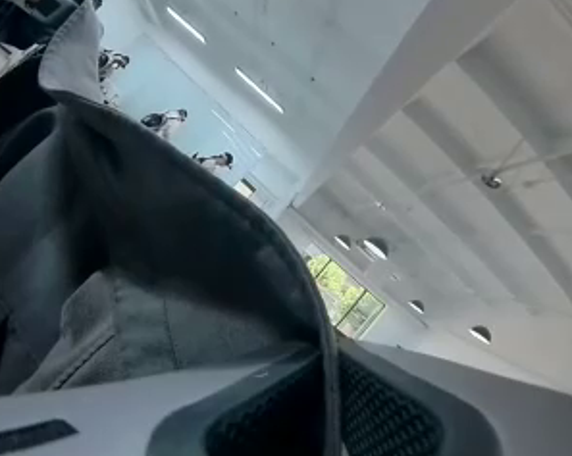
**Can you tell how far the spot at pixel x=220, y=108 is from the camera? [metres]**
6.450 metres

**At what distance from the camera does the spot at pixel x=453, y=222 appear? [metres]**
4.937 metres

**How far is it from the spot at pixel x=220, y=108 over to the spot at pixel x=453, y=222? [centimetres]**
566.3 centimetres

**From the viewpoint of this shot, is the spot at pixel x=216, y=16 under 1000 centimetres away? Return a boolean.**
True

